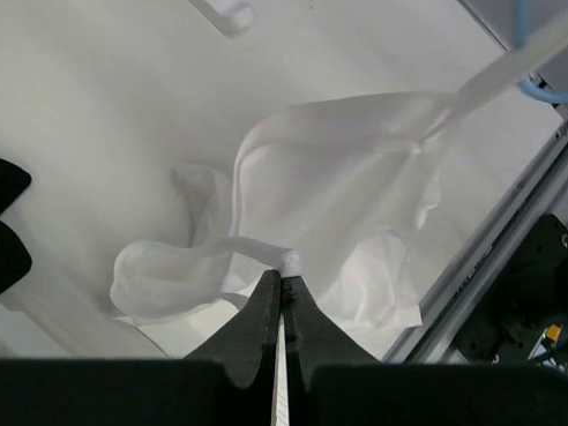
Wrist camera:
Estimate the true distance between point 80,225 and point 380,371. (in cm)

36.7

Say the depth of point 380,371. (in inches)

1.3

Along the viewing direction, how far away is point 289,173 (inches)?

11.1

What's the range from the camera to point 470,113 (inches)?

20.3

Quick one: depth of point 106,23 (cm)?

41.3

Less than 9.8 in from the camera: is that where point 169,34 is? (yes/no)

no

